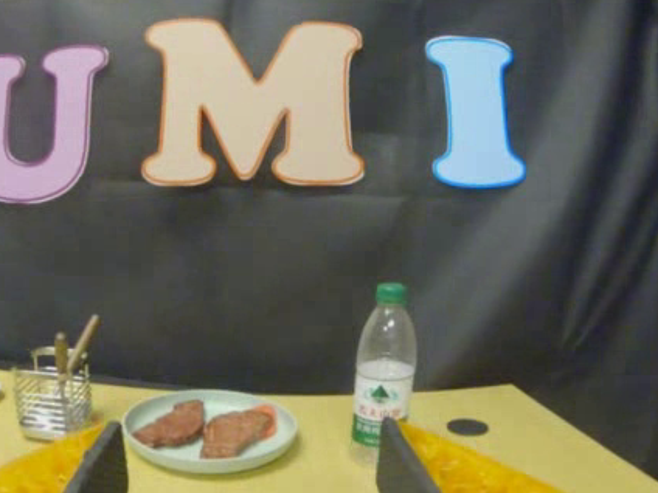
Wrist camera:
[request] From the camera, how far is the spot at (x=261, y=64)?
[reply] About 839 mm.
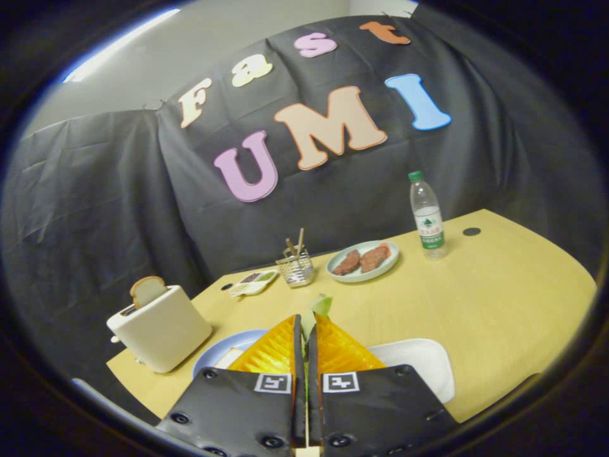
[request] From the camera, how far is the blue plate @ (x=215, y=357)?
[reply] About 316 mm.
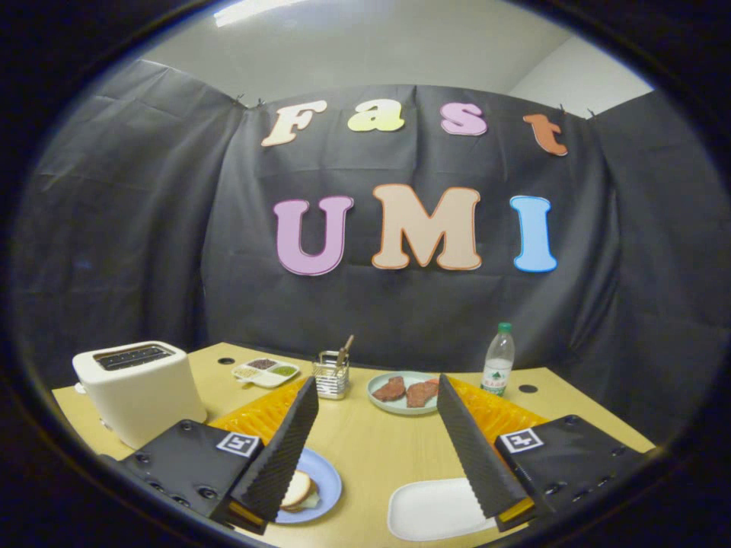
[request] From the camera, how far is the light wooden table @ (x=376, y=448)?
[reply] About 336 mm.
